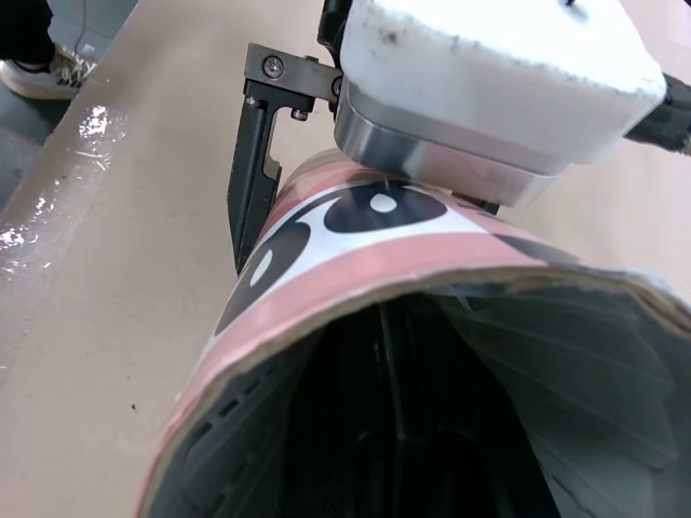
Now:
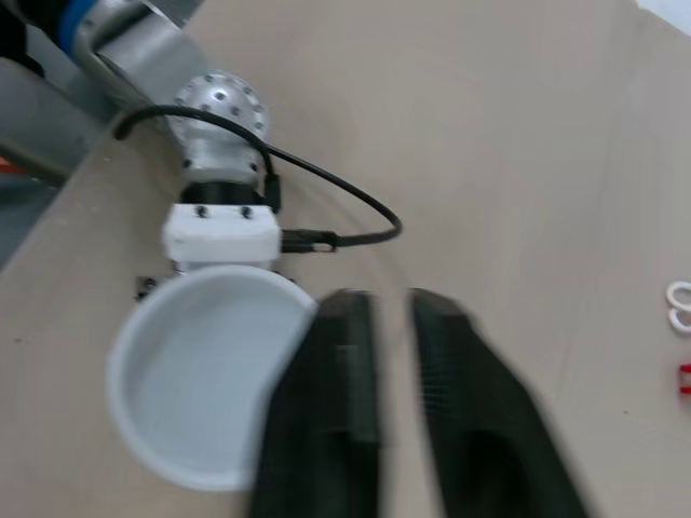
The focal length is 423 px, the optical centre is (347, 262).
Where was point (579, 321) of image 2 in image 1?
out of view
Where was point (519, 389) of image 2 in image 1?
on the gripper
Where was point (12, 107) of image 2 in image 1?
out of view
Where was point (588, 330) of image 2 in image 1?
out of view
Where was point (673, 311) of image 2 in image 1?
out of view
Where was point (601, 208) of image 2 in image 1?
out of view
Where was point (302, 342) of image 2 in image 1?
on the gripper
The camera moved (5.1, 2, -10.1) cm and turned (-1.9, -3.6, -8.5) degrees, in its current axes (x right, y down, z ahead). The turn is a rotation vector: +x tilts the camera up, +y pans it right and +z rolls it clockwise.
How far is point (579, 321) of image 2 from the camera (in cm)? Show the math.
Same point in image 1: out of view, so can't triangulate
Depth ≈ 34.8 cm
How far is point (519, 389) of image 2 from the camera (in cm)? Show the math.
Same point in image 1: it moves with the camera, so can't triangulate
Depth ≈ 6.9 cm
